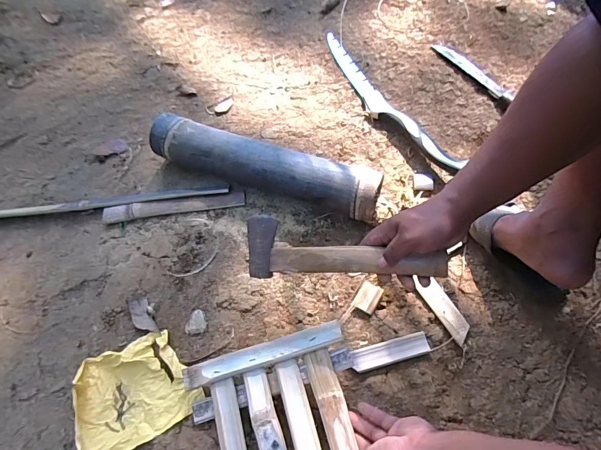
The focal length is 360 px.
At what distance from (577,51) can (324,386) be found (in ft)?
1.555

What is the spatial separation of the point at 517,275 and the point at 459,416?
25.9 cm

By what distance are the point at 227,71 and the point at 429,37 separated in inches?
22.08

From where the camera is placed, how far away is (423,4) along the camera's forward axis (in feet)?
3.566

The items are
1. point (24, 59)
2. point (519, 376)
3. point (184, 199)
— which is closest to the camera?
point (519, 376)

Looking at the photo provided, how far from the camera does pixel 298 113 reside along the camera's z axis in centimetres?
88.1

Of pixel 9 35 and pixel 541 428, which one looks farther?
pixel 9 35

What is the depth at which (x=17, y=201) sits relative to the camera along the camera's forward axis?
2.552 ft

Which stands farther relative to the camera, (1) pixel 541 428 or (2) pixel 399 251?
(1) pixel 541 428

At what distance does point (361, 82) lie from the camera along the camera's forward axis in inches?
35.77

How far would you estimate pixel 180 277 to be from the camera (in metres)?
0.657

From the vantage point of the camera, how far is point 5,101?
97.4cm

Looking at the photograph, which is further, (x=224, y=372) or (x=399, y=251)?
(x=224, y=372)

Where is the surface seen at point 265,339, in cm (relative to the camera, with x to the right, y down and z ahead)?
(-5.7, 18.6, 59.6)

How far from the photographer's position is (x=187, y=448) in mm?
523

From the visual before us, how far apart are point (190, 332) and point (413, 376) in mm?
368

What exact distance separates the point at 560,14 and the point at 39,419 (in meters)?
1.562

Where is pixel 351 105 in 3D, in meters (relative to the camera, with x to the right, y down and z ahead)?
(0.123, -0.287, 0.870)

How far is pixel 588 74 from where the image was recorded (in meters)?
0.321

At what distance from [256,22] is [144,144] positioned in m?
0.553

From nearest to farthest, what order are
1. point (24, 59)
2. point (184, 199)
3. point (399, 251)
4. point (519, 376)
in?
point (399, 251)
point (519, 376)
point (184, 199)
point (24, 59)

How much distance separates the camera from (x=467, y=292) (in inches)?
24.26

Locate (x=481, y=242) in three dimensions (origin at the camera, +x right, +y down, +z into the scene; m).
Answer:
(0.311, 0.030, 0.617)
